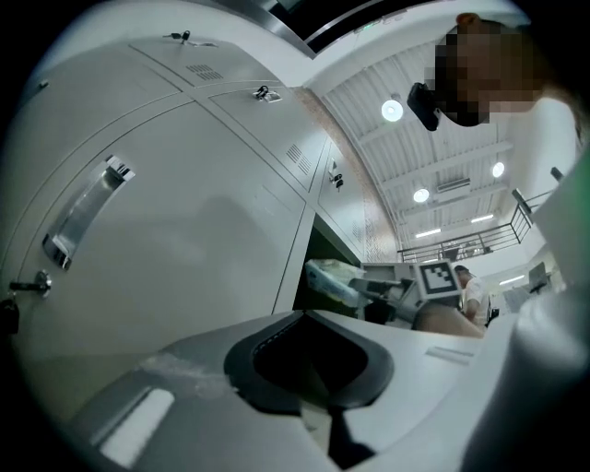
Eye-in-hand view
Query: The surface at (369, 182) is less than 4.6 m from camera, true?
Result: Yes.
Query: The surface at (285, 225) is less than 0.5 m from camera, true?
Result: Yes.
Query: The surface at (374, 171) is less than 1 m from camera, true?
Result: No.
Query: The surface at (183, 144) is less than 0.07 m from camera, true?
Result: No.
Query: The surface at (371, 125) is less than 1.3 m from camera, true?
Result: No.
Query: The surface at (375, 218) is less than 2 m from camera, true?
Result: No.
